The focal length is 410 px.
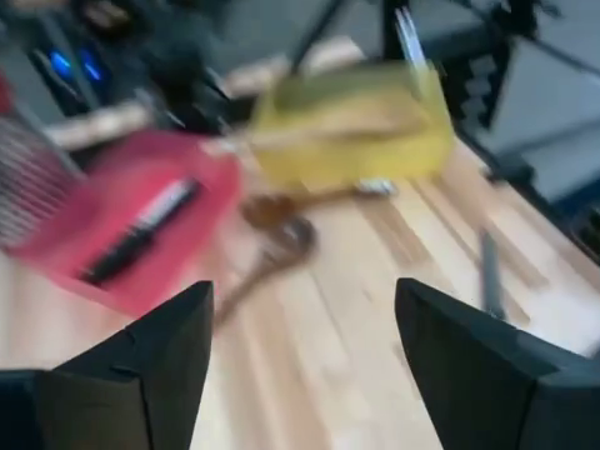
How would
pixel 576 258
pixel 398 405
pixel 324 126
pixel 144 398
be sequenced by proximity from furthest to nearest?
1. pixel 324 126
2. pixel 576 258
3. pixel 398 405
4. pixel 144 398

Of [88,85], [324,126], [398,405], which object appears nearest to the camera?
[398,405]

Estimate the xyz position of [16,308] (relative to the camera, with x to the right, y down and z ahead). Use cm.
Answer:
(-35.6, 10.5, 48.1)

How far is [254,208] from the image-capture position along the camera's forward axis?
0.547 metres

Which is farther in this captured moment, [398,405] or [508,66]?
[508,66]

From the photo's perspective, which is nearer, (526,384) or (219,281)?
(526,384)

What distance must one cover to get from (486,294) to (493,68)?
517 millimetres

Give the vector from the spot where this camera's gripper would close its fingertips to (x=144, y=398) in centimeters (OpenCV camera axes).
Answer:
(-2.6, 0.6, -5.1)

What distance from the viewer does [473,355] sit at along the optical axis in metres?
0.075

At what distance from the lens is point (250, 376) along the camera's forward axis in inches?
15.43

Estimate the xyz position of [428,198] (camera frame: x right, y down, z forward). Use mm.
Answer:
(162, -34, 525)

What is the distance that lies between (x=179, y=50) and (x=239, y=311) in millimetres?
401

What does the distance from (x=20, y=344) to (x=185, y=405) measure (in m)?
0.487

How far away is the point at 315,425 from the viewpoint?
1.168ft

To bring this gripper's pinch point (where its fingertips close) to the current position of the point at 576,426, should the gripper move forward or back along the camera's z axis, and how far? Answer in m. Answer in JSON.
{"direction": "back", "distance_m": 0.055}

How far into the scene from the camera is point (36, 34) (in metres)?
2.050

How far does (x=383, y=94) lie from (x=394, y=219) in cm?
24.7

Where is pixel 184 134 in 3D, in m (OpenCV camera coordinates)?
(-0.192, -0.150, 0.660)

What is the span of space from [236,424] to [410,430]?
0.152 metres

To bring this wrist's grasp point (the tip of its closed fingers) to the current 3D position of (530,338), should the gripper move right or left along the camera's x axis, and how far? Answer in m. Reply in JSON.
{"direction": "right", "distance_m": 0.038}

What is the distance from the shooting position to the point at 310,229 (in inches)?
19.30

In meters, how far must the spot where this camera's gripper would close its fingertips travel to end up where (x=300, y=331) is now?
0.322

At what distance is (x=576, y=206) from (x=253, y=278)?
0.367 m

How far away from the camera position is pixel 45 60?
214.1 cm

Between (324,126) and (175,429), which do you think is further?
(324,126)

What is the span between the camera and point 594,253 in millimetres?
429

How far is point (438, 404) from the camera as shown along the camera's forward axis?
8.8cm
